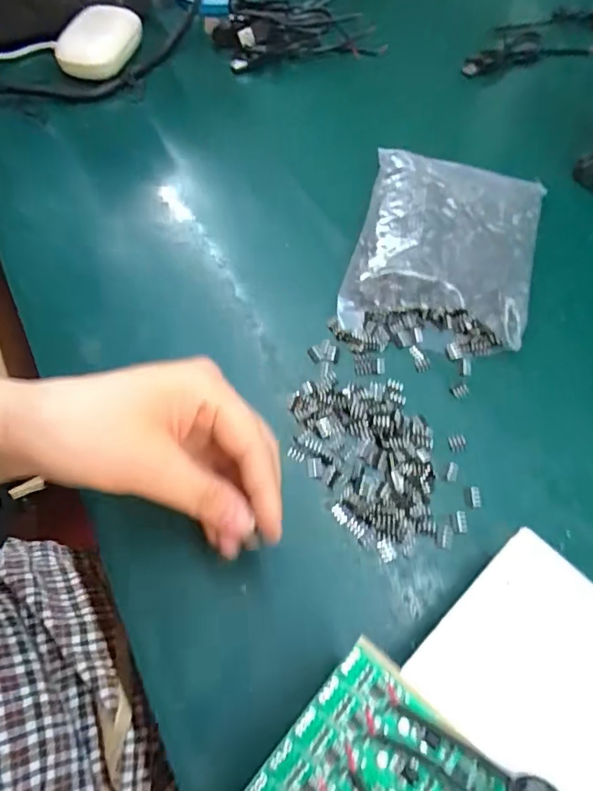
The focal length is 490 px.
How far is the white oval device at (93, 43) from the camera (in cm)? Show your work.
Opposite edges: (54, 44), (140, 44)
Actual size ≈ 7.5 cm
Apparent size = 140 − 54 = 86 px
Distance from the camera = focal length × actual size / apparent size = 490 × 7.5 / 86 = 42.7 cm
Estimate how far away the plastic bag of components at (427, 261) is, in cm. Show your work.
Opposite edges: (345, 272), (530, 299)
Actual size ≈ 12.5 cm
Apparent size = √((530 − 345)² + (299 − 272)²) = 187 px
Distance from the camera = focal length × actual size / apparent size = 490 × 12.5 / 187 = 32.8 cm
